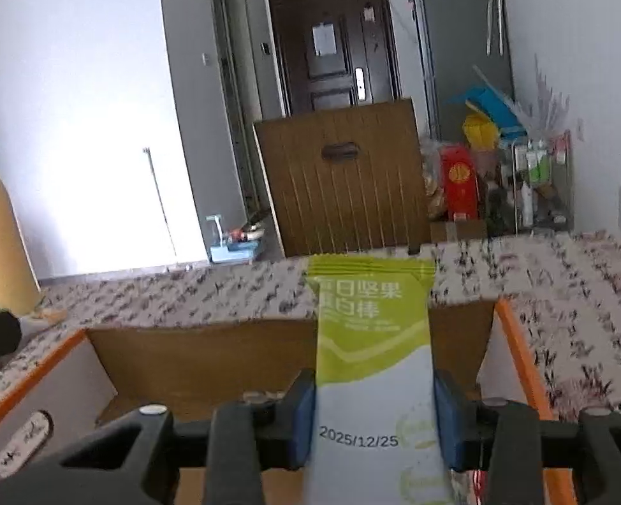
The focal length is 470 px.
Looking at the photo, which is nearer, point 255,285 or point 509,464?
point 509,464

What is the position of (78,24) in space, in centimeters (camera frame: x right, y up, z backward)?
(-152.6, 144.2, -252.8)

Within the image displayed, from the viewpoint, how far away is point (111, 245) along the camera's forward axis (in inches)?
118.41

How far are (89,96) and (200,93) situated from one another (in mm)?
747

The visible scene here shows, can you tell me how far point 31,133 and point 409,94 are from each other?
335.6 cm

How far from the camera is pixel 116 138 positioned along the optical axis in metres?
2.74

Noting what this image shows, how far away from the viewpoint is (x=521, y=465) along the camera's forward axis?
0.07 m

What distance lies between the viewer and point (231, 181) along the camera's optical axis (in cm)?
341.2

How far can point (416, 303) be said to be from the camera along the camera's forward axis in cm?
16.1

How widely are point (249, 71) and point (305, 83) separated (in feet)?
2.71

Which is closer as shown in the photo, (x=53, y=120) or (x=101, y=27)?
(x=101, y=27)

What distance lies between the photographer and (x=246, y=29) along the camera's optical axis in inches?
149.59

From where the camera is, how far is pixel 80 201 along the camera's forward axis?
9.646ft

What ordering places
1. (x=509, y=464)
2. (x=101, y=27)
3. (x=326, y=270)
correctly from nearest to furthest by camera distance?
(x=509, y=464) → (x=326, y=270) → (x=101, y=27)

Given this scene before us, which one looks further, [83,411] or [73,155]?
[73,155]

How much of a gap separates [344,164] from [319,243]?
7.98 inches

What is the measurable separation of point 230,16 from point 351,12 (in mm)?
1237

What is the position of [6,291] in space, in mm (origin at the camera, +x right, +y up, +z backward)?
(-458, -52, -601)

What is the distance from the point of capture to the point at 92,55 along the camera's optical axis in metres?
2.58

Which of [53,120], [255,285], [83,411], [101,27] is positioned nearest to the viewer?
[83,411]

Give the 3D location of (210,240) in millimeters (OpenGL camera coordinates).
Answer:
(-636, 76, -2962)

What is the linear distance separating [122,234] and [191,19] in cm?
148.6

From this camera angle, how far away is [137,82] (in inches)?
102.46
